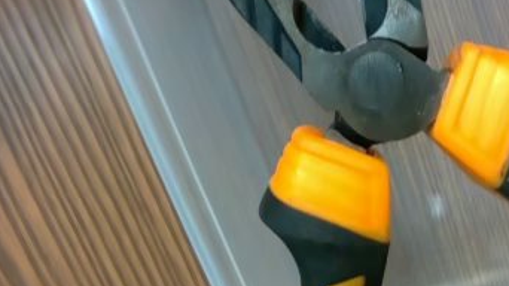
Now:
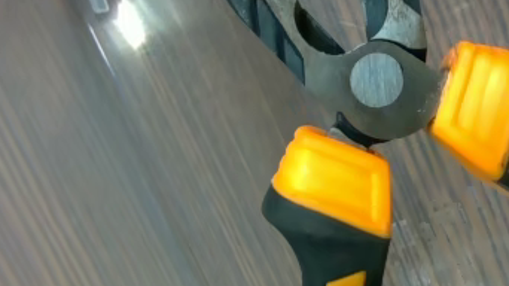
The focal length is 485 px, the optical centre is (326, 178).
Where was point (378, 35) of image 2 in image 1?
on the gripper
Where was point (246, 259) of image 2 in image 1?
[277, 116]
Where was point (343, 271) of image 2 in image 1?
moved
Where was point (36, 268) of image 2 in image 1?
[118, 134]
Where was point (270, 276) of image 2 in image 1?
[292, 126]
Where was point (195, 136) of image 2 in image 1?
[251, 34]
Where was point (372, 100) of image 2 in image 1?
moved
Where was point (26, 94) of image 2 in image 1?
[132, 7]
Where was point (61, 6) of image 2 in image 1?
out of view
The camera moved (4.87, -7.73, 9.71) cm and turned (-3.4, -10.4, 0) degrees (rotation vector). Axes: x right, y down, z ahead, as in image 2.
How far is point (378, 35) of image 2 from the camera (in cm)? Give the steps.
Match in image 1: it moves with the camera, so can't triangulate
Depth ≈ 8.2 cm
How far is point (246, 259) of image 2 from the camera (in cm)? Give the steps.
Match in image 1: (277, 116)
Lens distortion: small
Corrected for the turn = (277, 116) rotated by (3.4, 10.4, 0) degrees = (365, 87)
Parallax in y = 87 - 259 = -172 px
Pixels from centre = 87 - 178 = -91 px
Depth = (focal length × move down - pixels from centre × move ahead) / parallax = (485 × (-7.73) - (-91) × 9.71) / (-172) = (-3749.05 - (-883.61)) / (-172) = -2865.44 / (-172) = 16.7 cm
